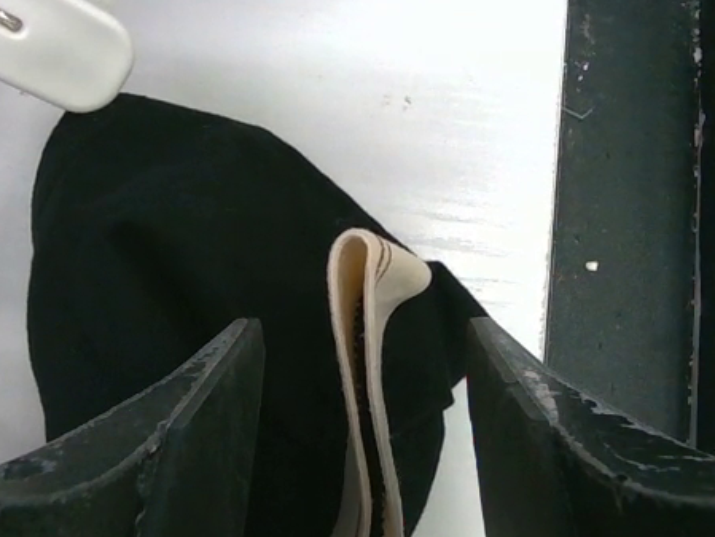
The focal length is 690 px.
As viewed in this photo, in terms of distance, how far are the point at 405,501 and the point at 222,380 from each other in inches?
3.33

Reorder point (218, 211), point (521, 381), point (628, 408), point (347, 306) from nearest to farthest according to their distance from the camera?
1. point (521, 381)
2. point (347, 306)
3. point (218, 211)
4. point (628, 408)

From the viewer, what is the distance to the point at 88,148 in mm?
181

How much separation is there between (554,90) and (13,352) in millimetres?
172

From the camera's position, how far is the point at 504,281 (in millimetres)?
189

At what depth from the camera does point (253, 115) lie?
203 millimetres

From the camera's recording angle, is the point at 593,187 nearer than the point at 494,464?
No

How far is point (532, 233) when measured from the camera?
0.19 metres

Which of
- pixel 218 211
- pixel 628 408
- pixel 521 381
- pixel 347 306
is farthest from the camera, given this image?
pixel 628 408

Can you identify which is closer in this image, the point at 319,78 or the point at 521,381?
the point at 521,381

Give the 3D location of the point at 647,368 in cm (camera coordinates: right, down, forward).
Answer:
(8.4, 2.9, 19.7)

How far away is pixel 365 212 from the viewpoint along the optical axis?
0.19 m

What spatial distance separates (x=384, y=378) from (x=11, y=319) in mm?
110

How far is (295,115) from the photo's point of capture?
0.20 meters

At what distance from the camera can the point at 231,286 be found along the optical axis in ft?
0.56

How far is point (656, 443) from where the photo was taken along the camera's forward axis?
0.08 m

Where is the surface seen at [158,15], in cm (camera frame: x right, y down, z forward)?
(-6.1, -7.8, 21.1)

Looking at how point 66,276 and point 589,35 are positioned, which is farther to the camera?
point 589,35

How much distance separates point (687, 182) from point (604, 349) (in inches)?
2.27

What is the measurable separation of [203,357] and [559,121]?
0.14 meters

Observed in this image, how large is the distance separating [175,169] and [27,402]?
0.261 ft

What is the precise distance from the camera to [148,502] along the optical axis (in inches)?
2.87

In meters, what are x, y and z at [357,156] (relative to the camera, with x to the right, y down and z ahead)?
(0.000, -0.032, 0.198)
